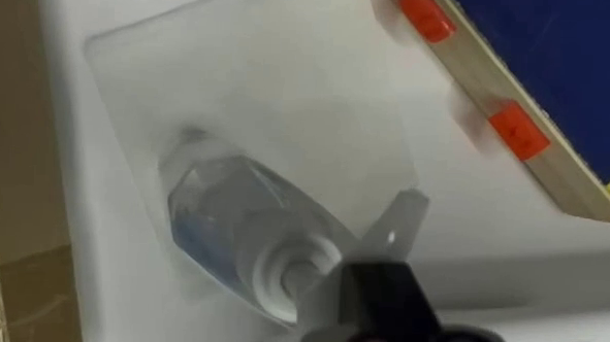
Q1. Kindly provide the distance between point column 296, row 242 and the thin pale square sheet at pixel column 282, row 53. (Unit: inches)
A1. ~6 in

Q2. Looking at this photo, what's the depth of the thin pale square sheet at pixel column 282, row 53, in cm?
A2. ~34 cm

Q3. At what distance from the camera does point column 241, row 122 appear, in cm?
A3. ~34 cm

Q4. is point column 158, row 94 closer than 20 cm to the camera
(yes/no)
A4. No

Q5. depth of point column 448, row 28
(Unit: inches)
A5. ~13 in

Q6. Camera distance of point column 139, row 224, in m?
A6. ~0.33 m

